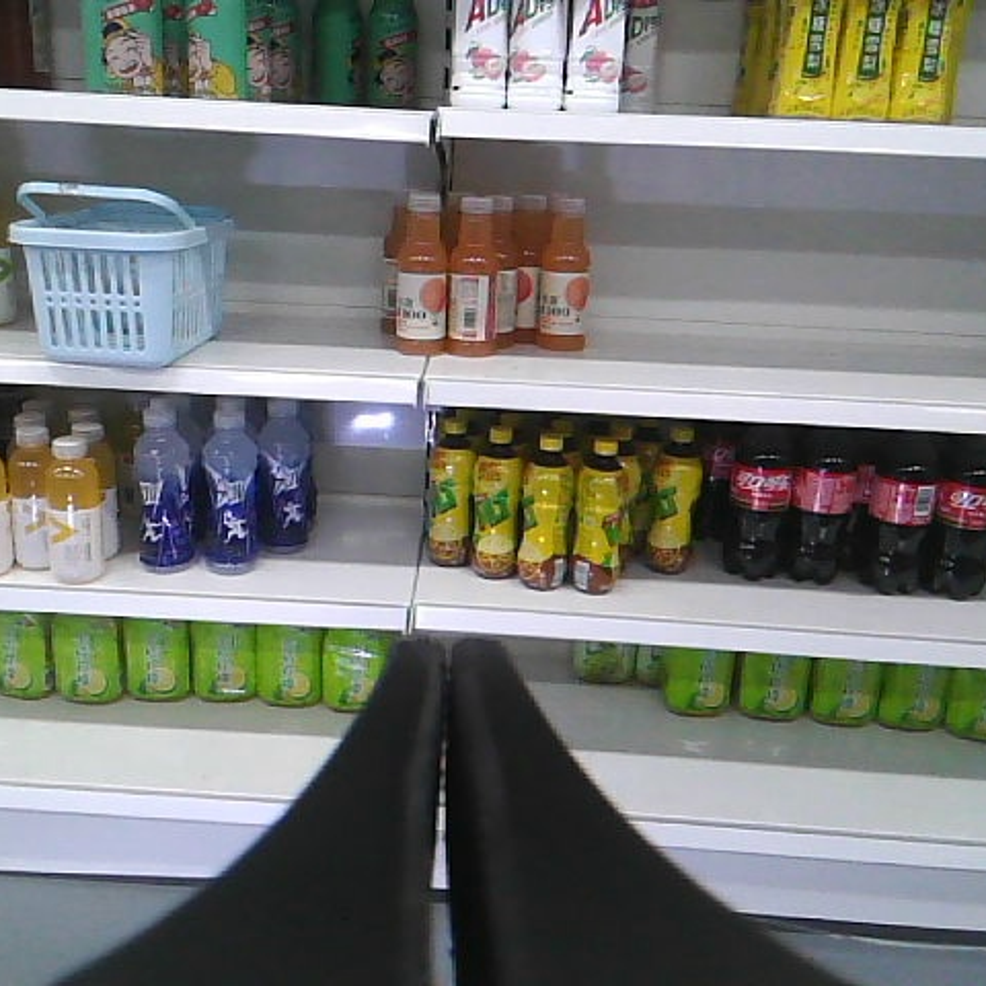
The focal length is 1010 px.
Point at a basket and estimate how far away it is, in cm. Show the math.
Position in the image: (114, 286)
Edge pixels: (27, 271), (219, 282)
Apparent span = √((219 − 27)² + (282 − 271)²) = 192 px
Actual span ≈ 23.5 cm
Distance from the camera = focal length × actual span / apparent span = 1010 × 23.5 / 192 = 123.6 cm
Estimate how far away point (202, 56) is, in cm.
111.3
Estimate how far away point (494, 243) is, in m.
1.27
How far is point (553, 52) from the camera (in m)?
1.15
